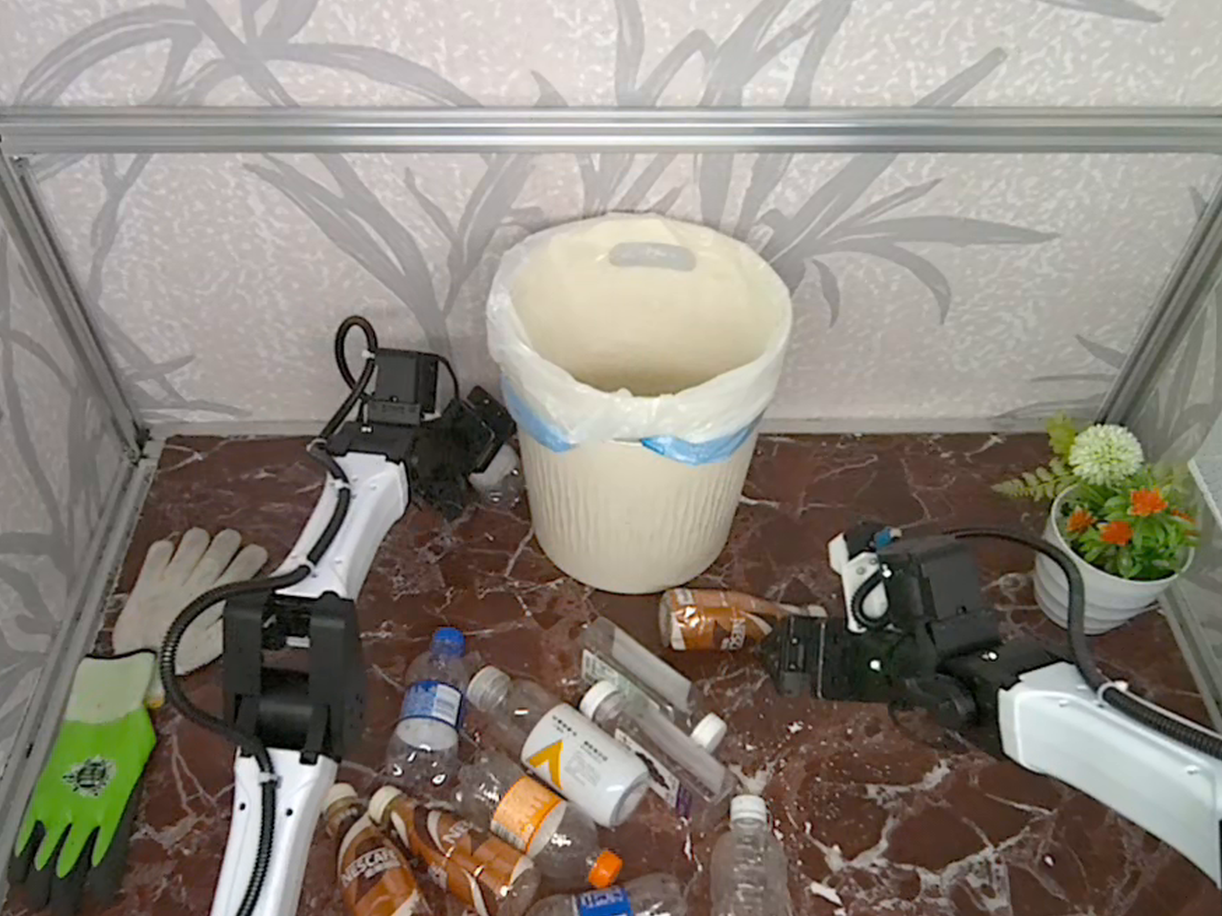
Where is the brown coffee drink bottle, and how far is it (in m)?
(691, 618), 1.001 m
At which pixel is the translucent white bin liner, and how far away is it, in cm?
(685, 326), 106.7 cm
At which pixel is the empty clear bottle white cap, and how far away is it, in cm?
(748, 843), 89.1 cm
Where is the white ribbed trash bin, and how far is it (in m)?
(638, 388), 0.857 m
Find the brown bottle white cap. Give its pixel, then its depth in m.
(381, 880), 0.842 m
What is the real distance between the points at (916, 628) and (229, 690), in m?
0.494
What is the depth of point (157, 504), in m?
1.171
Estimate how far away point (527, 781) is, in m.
0.909
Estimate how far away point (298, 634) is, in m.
0.775
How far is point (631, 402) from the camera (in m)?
0.850
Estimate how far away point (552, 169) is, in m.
1.029
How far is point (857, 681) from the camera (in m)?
0.819
